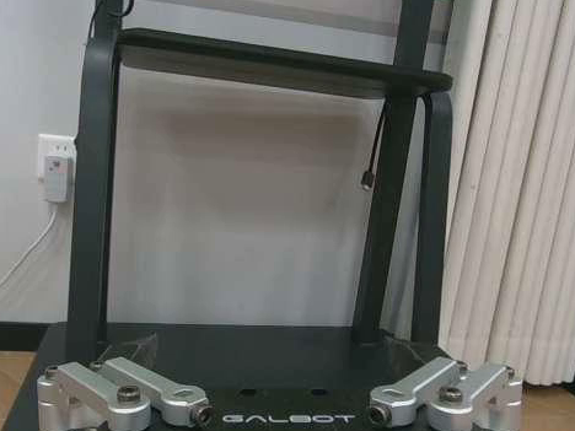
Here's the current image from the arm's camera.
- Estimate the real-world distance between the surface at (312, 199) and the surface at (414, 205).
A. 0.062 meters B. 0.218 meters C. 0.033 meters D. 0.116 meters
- B
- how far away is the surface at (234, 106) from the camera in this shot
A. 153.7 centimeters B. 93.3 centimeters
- B
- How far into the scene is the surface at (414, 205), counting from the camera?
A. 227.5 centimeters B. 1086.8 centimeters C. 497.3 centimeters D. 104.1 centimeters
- D
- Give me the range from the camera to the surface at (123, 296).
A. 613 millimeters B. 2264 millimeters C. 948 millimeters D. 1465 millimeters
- C
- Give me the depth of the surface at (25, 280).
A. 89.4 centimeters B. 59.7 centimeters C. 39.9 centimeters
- A
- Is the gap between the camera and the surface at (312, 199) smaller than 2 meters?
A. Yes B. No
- A
